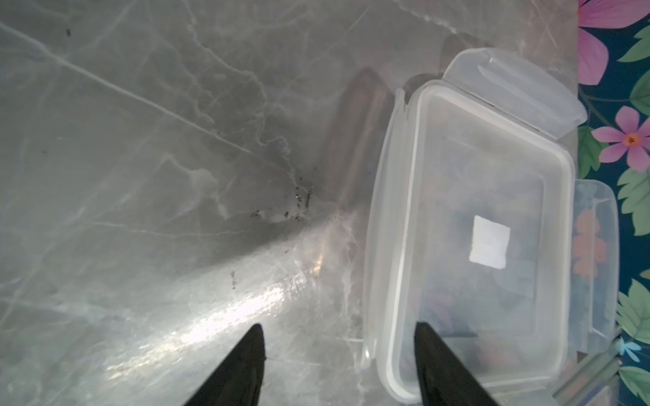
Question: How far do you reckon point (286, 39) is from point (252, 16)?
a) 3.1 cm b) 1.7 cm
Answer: b

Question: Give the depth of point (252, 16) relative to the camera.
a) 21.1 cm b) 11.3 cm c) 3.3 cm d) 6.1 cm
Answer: b

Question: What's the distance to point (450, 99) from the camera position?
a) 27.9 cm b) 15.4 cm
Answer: b

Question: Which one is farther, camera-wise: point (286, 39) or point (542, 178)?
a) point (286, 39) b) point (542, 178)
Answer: b

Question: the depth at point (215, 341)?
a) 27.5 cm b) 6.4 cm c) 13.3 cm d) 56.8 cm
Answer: c

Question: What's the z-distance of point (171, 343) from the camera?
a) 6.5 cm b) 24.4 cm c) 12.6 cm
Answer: c

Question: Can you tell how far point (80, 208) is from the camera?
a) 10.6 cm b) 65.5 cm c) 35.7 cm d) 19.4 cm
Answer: a

